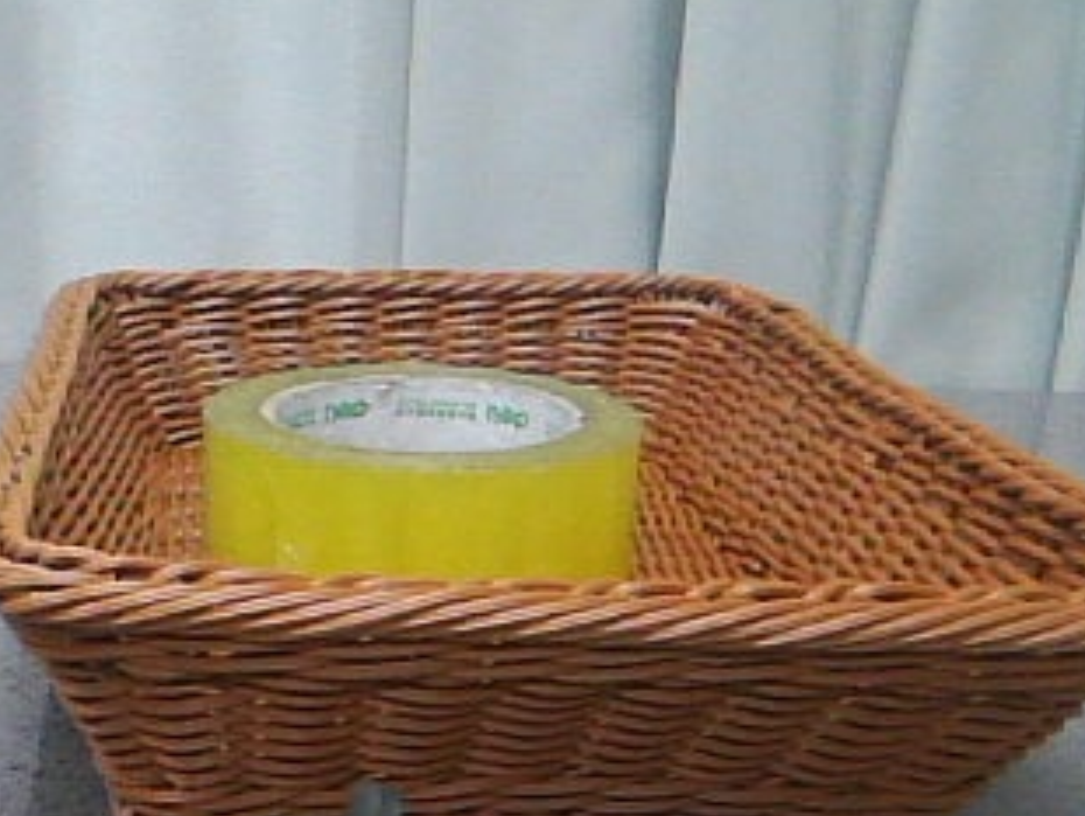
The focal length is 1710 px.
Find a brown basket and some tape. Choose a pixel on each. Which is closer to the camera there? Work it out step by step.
Brown basket: at (873, 600), depth ~ 30.7 cm
Tape: at (337, 467), depth ~ 39.1 cm
Depths: 30.7 < 39.1
Answer: brown basket
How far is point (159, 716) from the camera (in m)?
0.315
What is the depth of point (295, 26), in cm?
72.8
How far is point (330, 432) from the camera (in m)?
0.458
